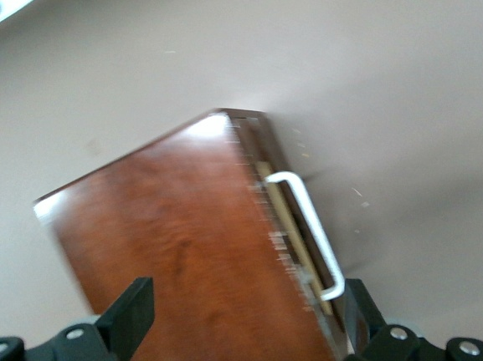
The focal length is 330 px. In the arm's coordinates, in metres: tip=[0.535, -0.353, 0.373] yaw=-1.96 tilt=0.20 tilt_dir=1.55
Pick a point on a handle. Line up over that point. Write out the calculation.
Handle: pixel (296, 185)
Where the gripper would land: (297, 186)
Offset right in the picture ~ 0.000 m
Offset up in the picture ~ 0.002 m
Picture right, in the arm's axes = (cos(yaw), sin(yaw)) = (cos(-1.96), sin(-1.96)) = (-0.379, -0.925)
Picture up, in the arm's axes = (-sin(yaw), cos(yaw)) = (0.925, -0.379)
Move = offset right * picture right + offset up * picture up = 0.000 * (-0.379, -0.925) + 0.002 * (0.925, -0.379) = (0.002, -0.001) m
Goal = tip + move = (0.535, -0.353) + (0.002, -0.001) = (0.537, -0.354) m
Length of the move = sqrt(0.002**2 + (-0.001)**2) = 0.002 m
Already lined up (within 0.02 m)? 0.002 < 0.02, so yes
